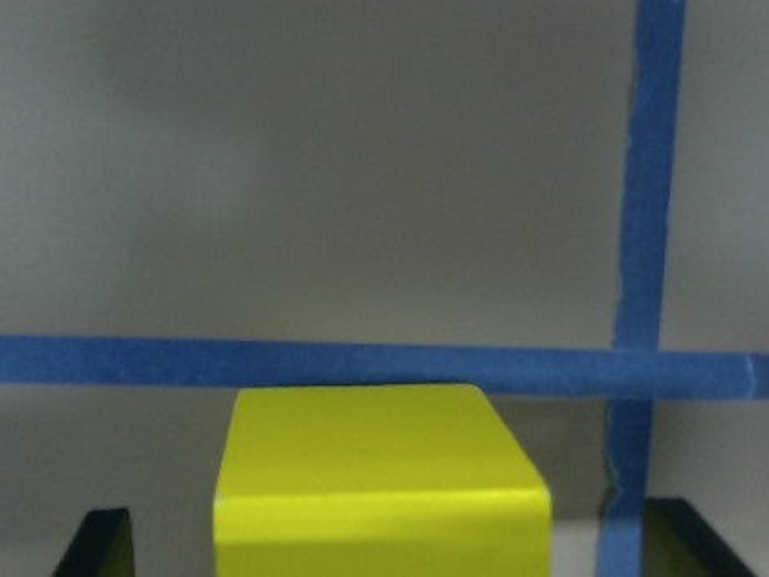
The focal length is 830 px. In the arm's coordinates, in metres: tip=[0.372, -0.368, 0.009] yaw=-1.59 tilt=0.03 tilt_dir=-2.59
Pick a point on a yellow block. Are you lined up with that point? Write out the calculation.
Yellow block: pixel (382, 511)
Spot straight below the gripper: (375, 494)
Offset right in the picture ≈ -0.002 m
Offset up in the picture ≈ 0.022 m (as if seen from straight overhead; perspective puts the point's pixel below the landing spot)
Picture right, in the arm's axes = (cos(yaw), sin(yaw)) = (cos(-1.59), sin(-1.59)) = (-0.019, -1.000)
Picture up, in the arm's axes = (-sin(yaw), cos(yaw)) = (1.000, -0.019)
Move = offset right × picture right + offset up × picture up = -0.002 × (-0.019, -1.000) + 0.022 × (1.000, -0.019) = (0.022, 0.002) m
Goal = tip + move = (0.372, -0.368) + (0.022, 0.002) = (0.394, -0.366) m
Distance to move = √(0.022² + 0.002²) = 0.022 m
Lined up (within 0.02 m)? 0.022 ≥ 0.02, so no
